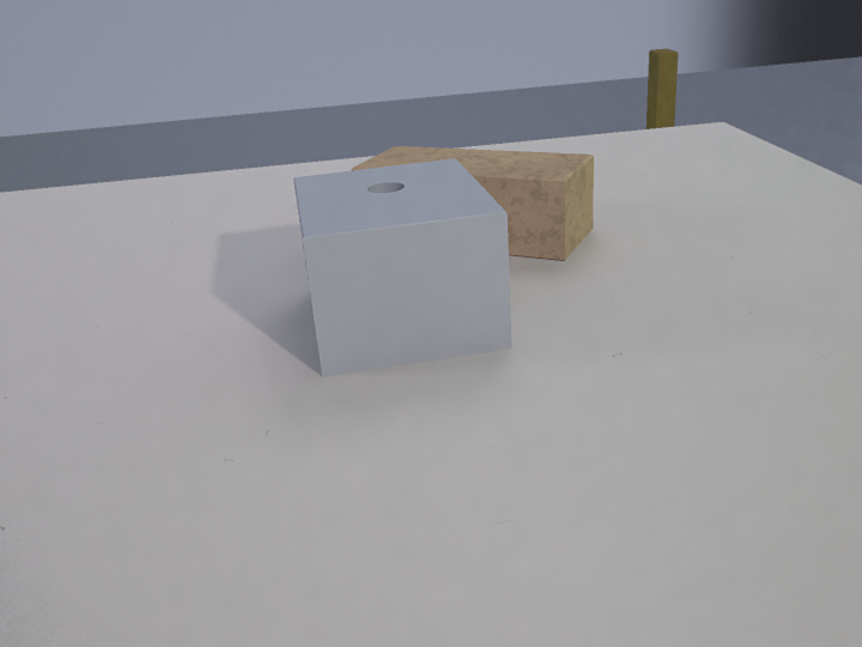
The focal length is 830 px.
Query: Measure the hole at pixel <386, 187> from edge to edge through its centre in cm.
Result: 1.2
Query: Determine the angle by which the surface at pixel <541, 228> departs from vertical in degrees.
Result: 0
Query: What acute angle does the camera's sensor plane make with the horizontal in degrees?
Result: 65
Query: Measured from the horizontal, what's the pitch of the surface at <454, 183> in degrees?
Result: 0
